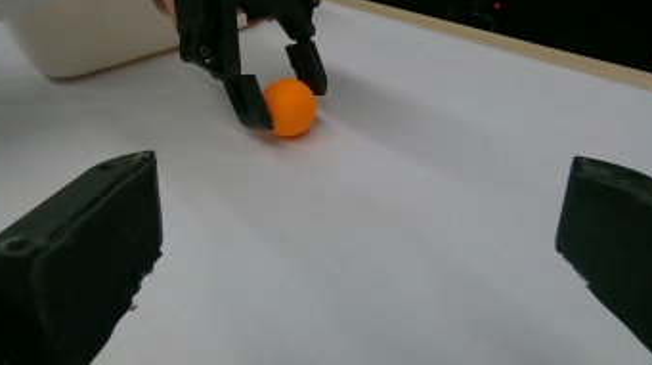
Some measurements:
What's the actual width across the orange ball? ~3.1 centimeters
